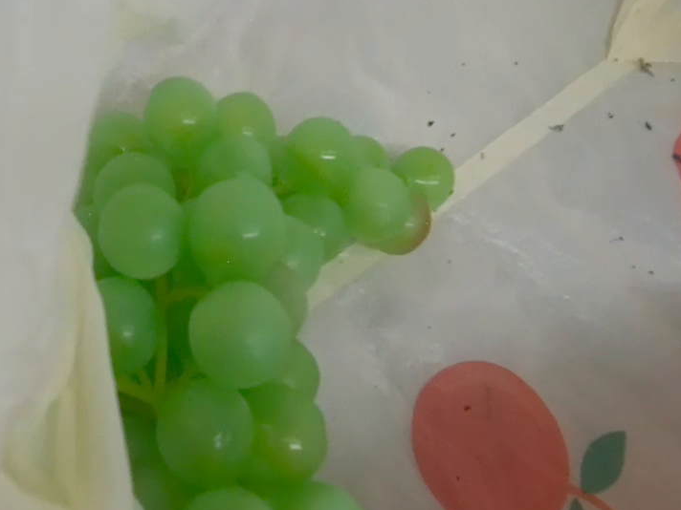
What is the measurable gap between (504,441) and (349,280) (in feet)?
0.190

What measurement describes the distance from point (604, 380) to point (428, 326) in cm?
5.3

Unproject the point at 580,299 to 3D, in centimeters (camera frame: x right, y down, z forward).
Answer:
(6.7, 1.2, 22.7)

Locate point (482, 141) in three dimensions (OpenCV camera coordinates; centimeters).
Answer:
(4.2, -3.5, 23.4)

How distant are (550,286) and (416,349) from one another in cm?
4.9

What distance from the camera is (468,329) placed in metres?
0.209

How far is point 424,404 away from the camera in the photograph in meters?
0.197

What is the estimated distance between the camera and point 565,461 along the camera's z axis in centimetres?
20.6

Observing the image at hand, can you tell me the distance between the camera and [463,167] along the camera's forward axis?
228 mm

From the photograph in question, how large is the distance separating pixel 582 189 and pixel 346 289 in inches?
3.50

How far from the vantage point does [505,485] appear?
0.197 metres

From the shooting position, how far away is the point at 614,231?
24.0 centimetres

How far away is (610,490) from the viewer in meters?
0.208

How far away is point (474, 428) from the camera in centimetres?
20.0

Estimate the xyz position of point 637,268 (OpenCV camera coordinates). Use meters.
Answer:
(0.086, 0.004, 0.238)

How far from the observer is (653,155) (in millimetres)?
256
